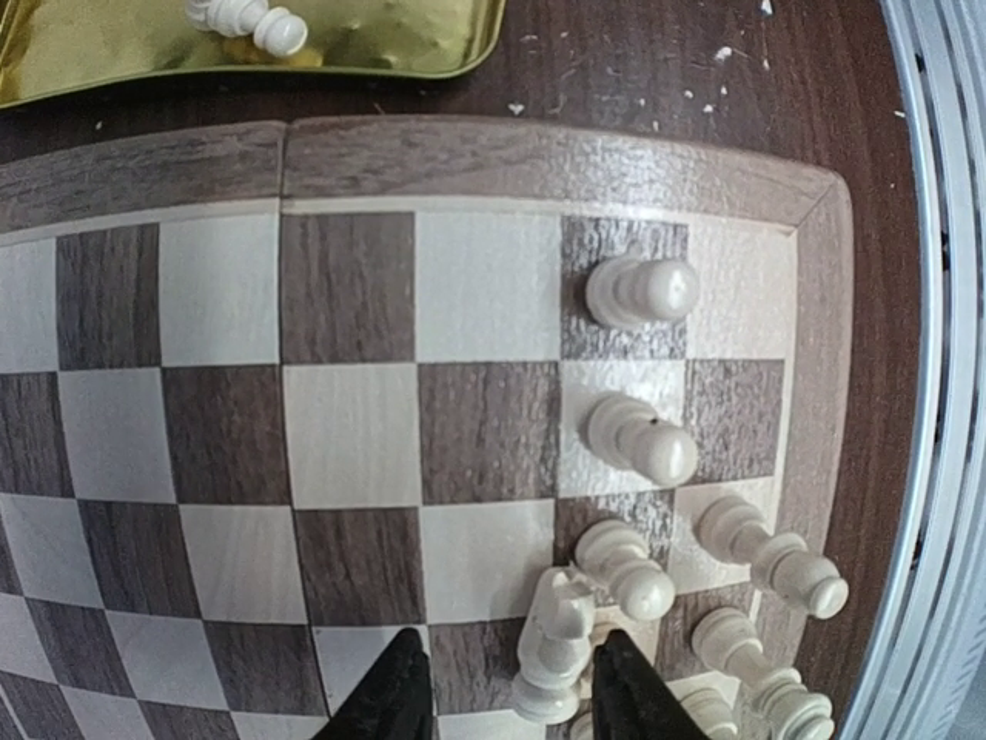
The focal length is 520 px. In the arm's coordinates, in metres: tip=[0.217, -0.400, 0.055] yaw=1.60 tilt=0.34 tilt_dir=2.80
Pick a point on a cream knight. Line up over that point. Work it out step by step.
Cream knight: at (556, 635)
Spot straight below the gripper: (501, 603)
Gap right in the image ≈ 0.011 m
Gap up in the image ≈ -0.001 m
Image right, in the arm's axes = (cos(yaw), sin(yaw)) = (cos(1.60), sin(1.60)) = (-0.029, 1.000)
Image up, in the arm's axes = (-sin(yaw), cos(yaw)) = (-1.000, -0.029)
Move = gap right × image right + gap up × image up = 0.011 × (-0.029, 1.000) + (-0.001) × (-1.000, -0.029) = (0.001, 0.011) m
New position = tip + move = (0.217, -0.400) + (0.001, 0.011) = (0.218, -0.389) m
Length of the move = √(0.001² + 0.011²) = 0.011 m
Already lined up (within 0.02 m)? 0.011 < 0.02, so yes
